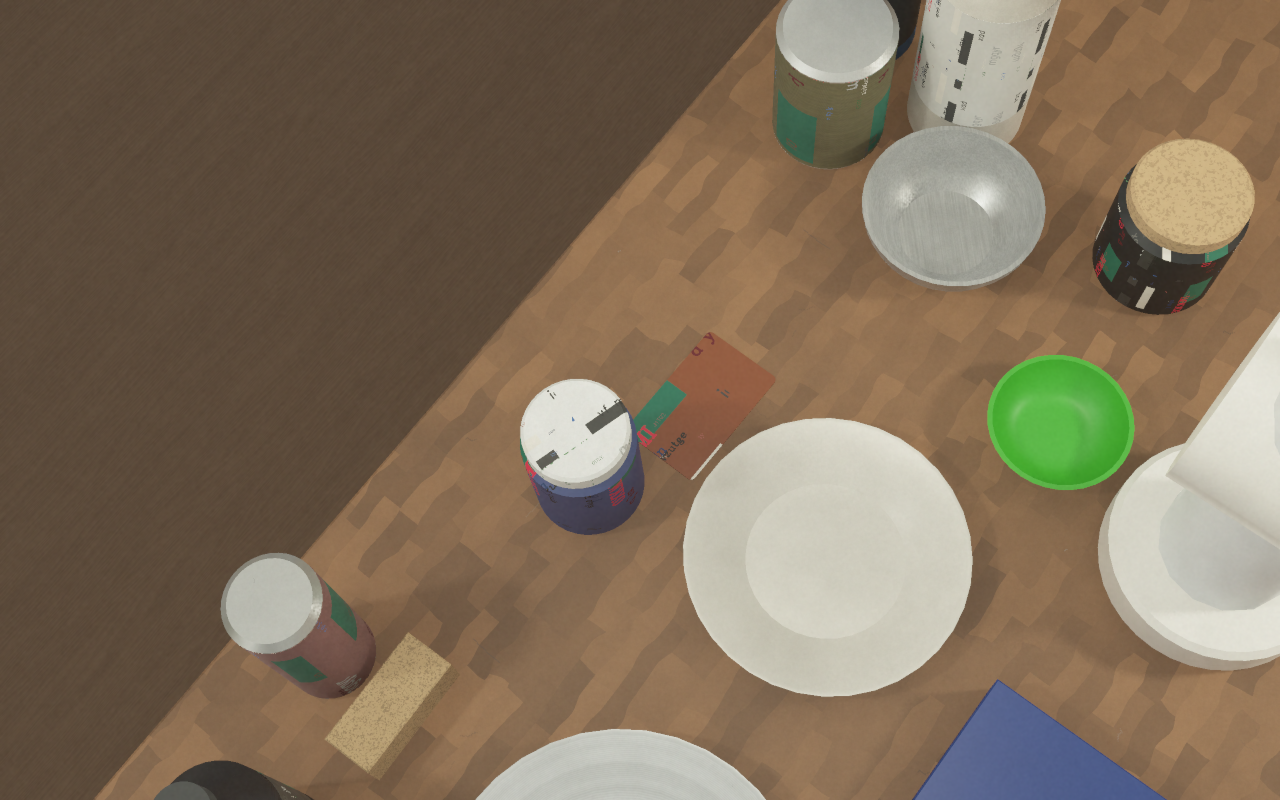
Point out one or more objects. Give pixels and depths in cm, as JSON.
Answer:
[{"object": "plate", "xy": [827, 557], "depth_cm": 90.4}, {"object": "card", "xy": [701, 405], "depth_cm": 94.7}]

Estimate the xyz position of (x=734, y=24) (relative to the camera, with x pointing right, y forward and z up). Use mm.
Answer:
(127, 2047, 505)

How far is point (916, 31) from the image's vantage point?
1039 millimetres

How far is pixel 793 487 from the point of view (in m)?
0.920

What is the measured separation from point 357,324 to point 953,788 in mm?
1249

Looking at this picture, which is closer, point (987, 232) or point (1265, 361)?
point (1265, 361)

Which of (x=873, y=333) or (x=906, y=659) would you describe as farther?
(x=873, y=333)

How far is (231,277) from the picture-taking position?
76.86 inches

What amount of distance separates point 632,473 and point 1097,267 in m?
0.328

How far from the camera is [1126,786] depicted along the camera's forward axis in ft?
2.694

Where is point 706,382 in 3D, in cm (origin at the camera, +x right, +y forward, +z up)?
(4.2, 95.3, 1.1)

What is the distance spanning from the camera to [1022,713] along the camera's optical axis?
839mm

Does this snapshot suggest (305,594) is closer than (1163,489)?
Yes

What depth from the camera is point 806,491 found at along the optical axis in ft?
3.017

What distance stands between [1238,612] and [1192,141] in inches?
10.71

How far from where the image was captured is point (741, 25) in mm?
2046

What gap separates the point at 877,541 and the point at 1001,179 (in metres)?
0.251

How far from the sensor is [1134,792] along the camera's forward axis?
820 millimetres
